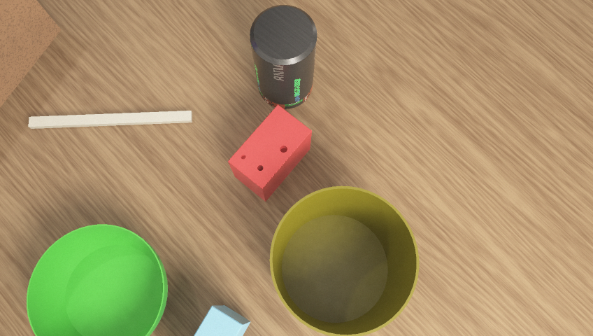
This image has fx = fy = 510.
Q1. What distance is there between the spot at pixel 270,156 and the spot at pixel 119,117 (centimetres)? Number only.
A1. 20

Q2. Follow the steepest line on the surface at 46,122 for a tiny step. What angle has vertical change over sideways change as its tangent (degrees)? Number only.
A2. 2

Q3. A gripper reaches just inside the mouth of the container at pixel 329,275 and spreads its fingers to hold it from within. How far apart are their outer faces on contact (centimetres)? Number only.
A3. 13

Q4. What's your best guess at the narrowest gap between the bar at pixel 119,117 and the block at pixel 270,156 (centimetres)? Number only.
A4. 8

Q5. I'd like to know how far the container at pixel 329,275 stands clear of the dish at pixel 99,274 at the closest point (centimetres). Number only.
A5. 11

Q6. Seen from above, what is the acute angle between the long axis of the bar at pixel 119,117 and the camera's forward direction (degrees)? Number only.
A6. 86

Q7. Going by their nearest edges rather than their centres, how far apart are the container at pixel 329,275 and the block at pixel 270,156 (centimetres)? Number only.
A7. 4

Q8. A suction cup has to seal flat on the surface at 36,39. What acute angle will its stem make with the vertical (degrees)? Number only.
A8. 90

